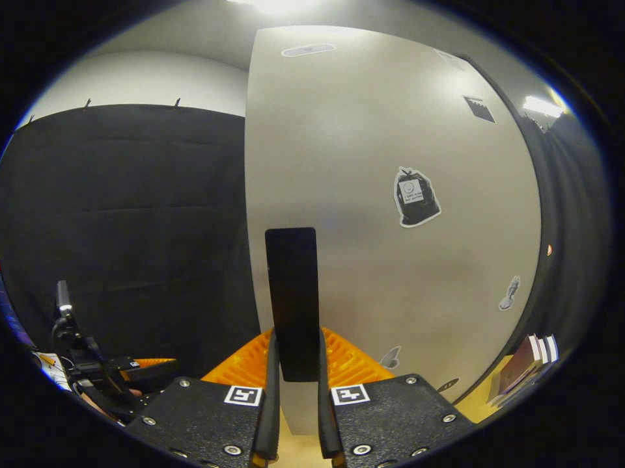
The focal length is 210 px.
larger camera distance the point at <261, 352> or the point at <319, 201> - The point at <319, 201>.
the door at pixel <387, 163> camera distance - 14.4 centimeters.
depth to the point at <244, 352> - 9.9 centimeters.
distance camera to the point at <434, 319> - 12.8 centimeters.
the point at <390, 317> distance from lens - 14.3 centimeters.
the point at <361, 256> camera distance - 14.8 centimeters.
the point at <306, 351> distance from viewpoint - 12.1 centimeters.
